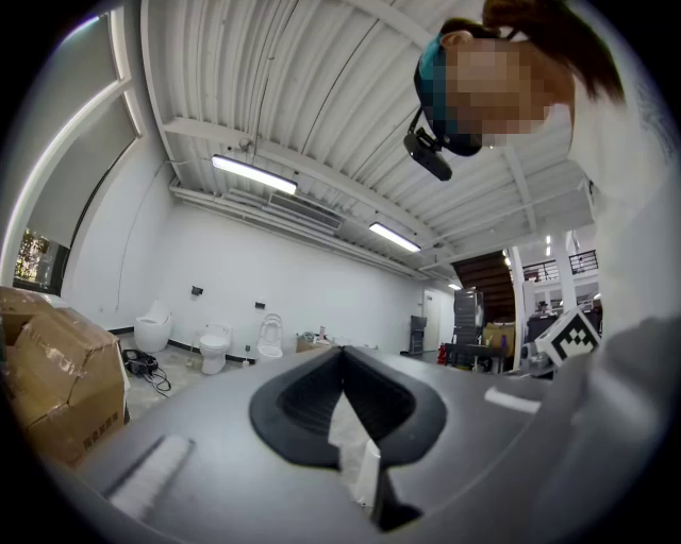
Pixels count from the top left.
> depth of point column 308, row 295
3.01 metres
> How much farther from the viewer is point column 313, row 242 than point column 292, row 209?
0.77 metres
> Please report how much more distance separates the camera from point column 428, row 290 than from point column 358, row 277.
1.30 metres
> Compute the depth of point column 368, row 226 in camera coordinates.
2.66 metres
> Camera-to-point column 479, row 239 range?
2.62 metres
